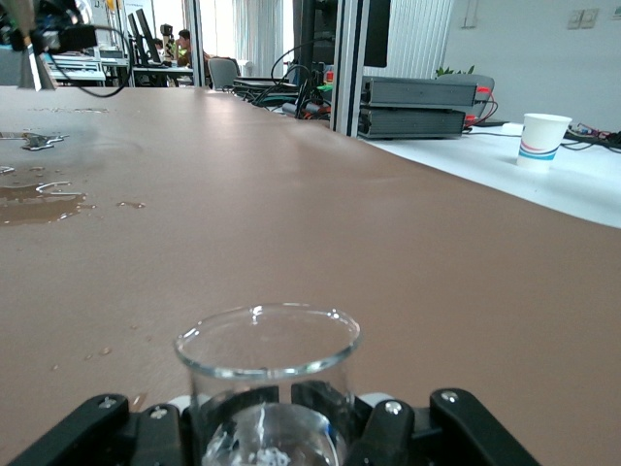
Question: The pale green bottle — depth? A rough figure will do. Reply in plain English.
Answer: I don't see a pale green bottle.

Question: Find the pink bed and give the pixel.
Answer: This image doesn't seem to have a pink bed in it.

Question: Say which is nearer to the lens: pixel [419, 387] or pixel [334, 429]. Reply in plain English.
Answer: That would be pixel [334, 429].

